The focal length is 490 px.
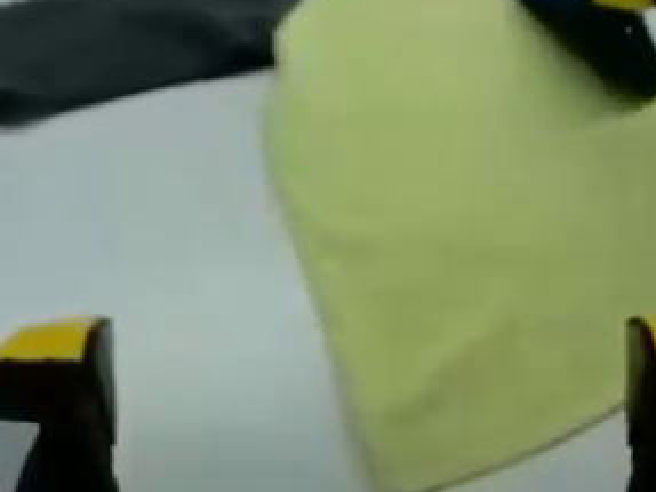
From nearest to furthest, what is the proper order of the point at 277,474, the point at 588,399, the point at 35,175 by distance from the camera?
1. the point at 277,474
2. the point at 588,399
3. the point at 35,175

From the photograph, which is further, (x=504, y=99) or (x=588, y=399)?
(x=504, y=99)

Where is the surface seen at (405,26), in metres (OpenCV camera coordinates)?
(0.055, -0.156, 0.319)

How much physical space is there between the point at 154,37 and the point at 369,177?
167mm

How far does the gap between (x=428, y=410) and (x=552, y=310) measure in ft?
0.247

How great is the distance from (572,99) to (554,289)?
164 millimetres

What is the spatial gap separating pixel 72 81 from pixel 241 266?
15.2 centimetres

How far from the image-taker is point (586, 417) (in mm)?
172

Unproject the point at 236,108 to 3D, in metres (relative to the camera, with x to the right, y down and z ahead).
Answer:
(-0.050, -0.073, 0.253)

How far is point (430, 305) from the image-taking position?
19.8cm

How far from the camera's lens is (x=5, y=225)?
19.0 centimetres

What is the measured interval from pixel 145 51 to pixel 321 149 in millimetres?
131

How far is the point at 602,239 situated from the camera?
228mm

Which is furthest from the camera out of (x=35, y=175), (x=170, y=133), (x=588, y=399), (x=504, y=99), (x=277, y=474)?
(x=504, y=99)

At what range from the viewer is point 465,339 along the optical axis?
7.49 inches

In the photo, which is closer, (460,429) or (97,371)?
(97,371)

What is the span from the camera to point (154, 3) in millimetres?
293

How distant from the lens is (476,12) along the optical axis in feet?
1.144

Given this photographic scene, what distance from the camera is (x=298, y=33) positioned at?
0.296 m

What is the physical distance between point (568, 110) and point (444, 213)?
141 millimetres

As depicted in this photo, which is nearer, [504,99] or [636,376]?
[636,376]

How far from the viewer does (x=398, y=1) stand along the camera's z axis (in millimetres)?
342

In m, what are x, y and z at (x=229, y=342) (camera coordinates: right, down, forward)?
(-0.037, 0.038, 0.181)
